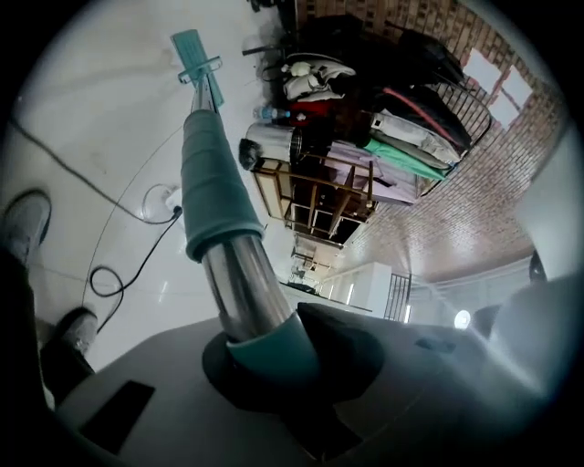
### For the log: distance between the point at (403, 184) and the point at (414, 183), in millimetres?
113

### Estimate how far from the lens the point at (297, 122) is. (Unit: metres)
0.785

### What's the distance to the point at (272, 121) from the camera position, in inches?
28.2

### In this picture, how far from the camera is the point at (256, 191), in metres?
0.996

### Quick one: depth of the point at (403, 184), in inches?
34.5

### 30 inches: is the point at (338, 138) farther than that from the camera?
yes

